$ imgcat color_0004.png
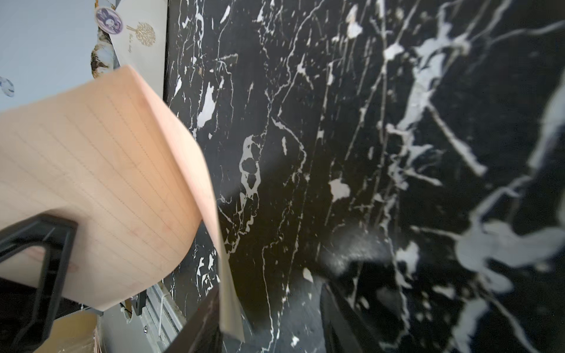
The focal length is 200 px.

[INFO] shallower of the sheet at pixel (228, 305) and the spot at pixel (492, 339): the spot at pixel (492, 339)
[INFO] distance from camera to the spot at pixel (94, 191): 9.2 cm
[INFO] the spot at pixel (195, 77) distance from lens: 20.5 cm
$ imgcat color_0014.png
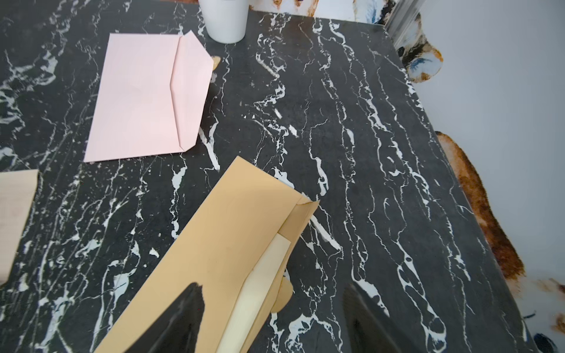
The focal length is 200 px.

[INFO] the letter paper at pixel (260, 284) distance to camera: 19.9 cm
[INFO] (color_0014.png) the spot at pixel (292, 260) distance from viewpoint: 21.5 cm
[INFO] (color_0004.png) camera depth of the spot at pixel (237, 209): 16.1 cm
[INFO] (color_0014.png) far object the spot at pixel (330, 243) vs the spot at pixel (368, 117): the spot at pixel (368, 117)
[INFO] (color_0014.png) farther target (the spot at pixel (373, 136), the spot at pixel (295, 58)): the spot at pixel (295, 58)
